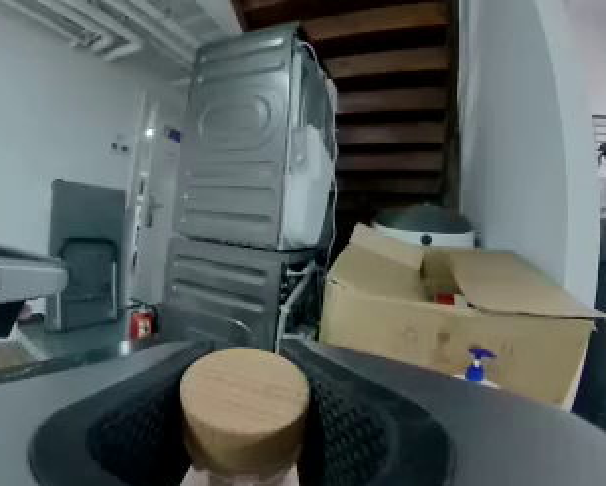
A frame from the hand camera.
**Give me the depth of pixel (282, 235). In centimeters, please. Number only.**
98.7

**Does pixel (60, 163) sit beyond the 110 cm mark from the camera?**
Yes.

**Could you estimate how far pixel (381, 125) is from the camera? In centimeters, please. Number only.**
207.1

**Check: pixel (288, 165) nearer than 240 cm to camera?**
Yes.

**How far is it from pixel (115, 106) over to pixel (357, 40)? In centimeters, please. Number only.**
201.7

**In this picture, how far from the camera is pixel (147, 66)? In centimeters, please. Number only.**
222.5

